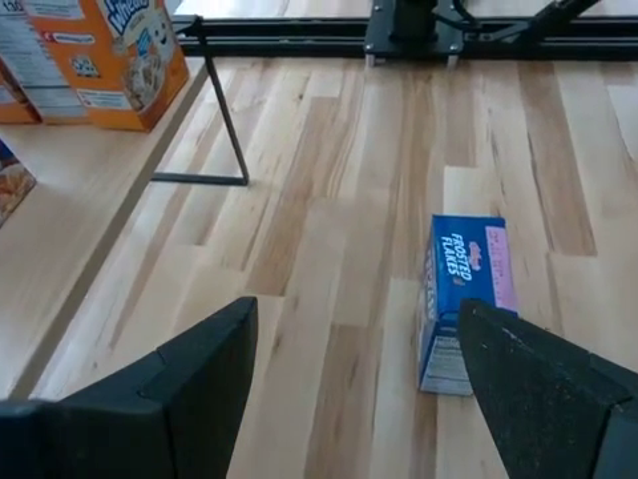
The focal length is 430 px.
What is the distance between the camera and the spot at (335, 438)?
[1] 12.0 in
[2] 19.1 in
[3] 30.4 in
[1] 12.0 in

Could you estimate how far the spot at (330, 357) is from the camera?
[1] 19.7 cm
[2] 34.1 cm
[2] 34.1 cm

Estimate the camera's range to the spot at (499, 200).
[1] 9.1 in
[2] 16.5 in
[2] 16.5 in

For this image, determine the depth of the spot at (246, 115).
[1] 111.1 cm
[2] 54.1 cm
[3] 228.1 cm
[2] 54.1 cm

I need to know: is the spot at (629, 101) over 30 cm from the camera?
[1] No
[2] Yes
[2] Yes

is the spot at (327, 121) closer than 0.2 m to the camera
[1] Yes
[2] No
[2] No

